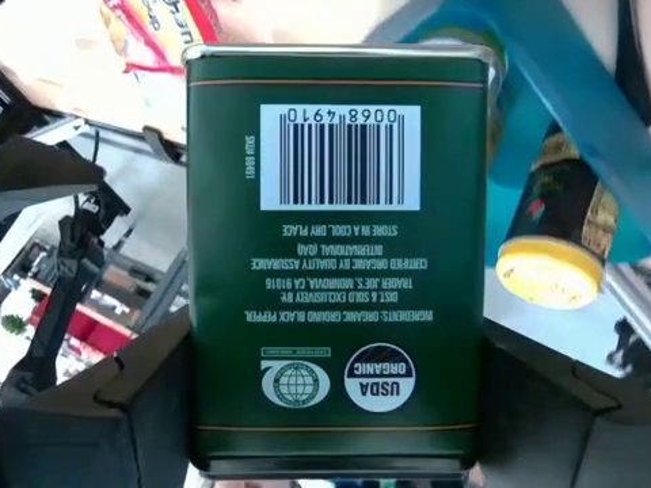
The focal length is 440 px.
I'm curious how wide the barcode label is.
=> Around 0.7 inches
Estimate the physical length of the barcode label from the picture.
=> Around 1.1 inches
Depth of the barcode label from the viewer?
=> Around 3.1 inches
